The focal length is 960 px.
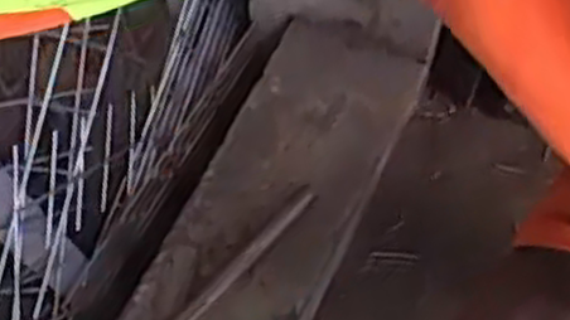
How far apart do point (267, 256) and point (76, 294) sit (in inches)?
7.55

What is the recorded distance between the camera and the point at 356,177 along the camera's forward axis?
0.938 m

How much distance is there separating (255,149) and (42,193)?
0.218 m

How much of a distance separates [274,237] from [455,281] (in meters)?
0.219

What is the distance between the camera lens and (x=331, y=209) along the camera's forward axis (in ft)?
2.993

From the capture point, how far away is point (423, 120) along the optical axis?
1.055 metres

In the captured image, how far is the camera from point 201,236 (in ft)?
2.911

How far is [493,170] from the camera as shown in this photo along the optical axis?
1035mm

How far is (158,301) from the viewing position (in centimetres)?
86.4

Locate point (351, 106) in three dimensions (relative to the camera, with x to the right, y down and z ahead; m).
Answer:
(0.067, -0.054, 0.974)

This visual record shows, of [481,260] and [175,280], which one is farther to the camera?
[481,260]

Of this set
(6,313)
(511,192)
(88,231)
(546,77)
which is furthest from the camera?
(511,192)

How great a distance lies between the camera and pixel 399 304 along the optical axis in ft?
3.146

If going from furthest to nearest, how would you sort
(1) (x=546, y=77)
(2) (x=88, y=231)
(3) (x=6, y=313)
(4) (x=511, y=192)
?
(4) (x=511, y=192) → (2) (x=88, y=231) → (3) (x=6, y=313) → (1) (x=546, y=77)

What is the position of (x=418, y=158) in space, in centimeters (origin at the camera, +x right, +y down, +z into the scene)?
(14.3, -0.2, 103.8)

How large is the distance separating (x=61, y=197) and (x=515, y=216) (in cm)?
47.3

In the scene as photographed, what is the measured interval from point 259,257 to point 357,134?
182mm

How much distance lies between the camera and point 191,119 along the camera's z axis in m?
0.959

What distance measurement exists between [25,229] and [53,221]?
2.9 centimetres

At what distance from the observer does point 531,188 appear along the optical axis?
1030mm

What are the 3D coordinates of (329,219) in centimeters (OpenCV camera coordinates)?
(4.2, 5.7, 91.1)

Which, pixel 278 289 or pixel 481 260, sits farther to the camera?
pixel 481 260
